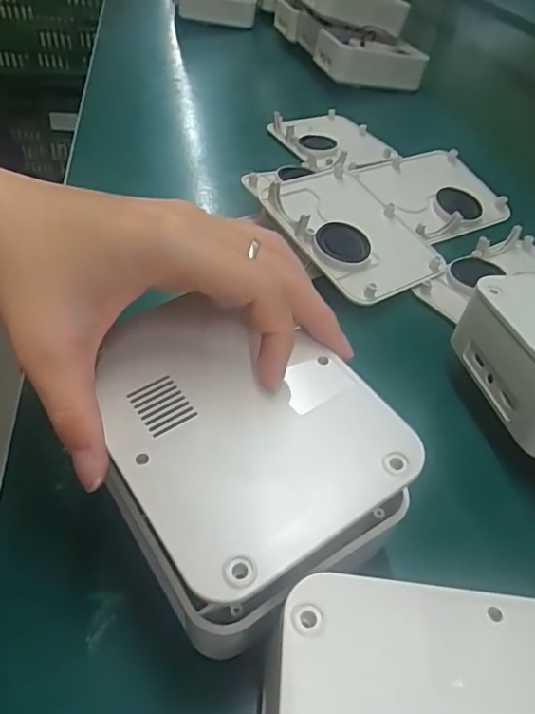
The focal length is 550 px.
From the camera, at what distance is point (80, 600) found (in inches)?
8.96

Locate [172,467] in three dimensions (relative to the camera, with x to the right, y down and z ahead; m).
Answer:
(-0.034, 0.039, 0.196)

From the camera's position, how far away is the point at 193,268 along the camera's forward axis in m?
0.193

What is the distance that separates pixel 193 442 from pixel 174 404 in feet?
0.060

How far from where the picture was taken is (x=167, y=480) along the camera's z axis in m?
0.193

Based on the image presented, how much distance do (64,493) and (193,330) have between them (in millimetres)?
104

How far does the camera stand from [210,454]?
20.0 centimetres

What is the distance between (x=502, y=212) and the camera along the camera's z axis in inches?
18.81

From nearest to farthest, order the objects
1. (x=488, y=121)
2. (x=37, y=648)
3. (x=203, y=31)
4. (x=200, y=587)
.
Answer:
(x=200, y=587), (x=37, y=648), (x=203, y=31), (x=488, y=121)

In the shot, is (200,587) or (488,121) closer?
(200,587)

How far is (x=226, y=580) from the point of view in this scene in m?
0.170

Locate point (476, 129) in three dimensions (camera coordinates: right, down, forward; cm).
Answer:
(58.8, -63.9, 155.3)

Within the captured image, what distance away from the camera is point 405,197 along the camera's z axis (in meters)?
0.501

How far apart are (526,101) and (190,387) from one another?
1.596 m

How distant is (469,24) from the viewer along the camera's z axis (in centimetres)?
136.3

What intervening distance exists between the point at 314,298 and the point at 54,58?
6.314 feet

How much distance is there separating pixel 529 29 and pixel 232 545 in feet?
5.079

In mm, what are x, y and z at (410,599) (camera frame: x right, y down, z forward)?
(45, 76, 173)

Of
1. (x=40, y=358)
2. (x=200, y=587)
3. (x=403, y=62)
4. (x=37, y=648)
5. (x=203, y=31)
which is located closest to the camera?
(x=200, y=587)

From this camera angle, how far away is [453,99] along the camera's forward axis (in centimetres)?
147.0

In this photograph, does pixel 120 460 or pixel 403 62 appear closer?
pixel 120 460

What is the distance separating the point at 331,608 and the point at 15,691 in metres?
0.127

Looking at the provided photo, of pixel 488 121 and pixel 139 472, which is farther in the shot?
pixel 488 121
